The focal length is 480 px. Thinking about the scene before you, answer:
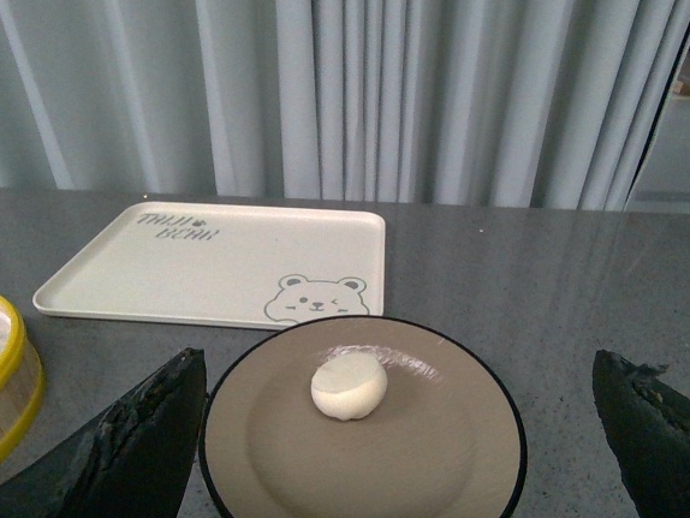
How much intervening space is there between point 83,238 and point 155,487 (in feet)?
2.157

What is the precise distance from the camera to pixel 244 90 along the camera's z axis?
26.77 inches

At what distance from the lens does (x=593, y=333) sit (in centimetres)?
48.2

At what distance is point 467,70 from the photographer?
0.643 metres

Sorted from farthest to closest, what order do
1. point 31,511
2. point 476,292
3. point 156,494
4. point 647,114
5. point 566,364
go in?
point 647,114 > point 476,292 > point 566,364 > point 156,494 > point 31,511

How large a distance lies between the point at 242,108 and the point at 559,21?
43.8cm

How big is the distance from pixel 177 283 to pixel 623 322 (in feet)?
1.612

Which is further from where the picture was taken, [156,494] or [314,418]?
[314,418]

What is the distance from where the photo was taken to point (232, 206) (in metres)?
0.716

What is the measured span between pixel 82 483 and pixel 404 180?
0.702 m

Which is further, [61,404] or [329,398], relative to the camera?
[61,404]

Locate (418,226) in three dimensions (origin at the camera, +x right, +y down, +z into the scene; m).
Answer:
(0.107, -0.047, 0.692)

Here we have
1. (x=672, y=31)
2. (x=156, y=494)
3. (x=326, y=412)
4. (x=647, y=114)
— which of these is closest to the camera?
(x=156, y=494)

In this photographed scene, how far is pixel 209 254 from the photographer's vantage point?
61.3cm

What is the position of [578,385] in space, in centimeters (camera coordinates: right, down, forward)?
(20.6, 11.1, 41.8)

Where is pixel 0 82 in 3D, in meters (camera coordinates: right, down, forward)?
(-0.517, -0.266, 0.717)

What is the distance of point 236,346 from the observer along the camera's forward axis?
0.459 m

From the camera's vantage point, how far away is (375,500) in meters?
0.316

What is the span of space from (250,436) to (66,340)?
0.788 feet

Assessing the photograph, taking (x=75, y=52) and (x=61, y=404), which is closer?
(x=61, y=404)

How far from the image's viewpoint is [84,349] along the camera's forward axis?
0.454 meters

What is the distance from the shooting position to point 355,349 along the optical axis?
421 mm

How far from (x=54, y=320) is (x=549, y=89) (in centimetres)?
66.9
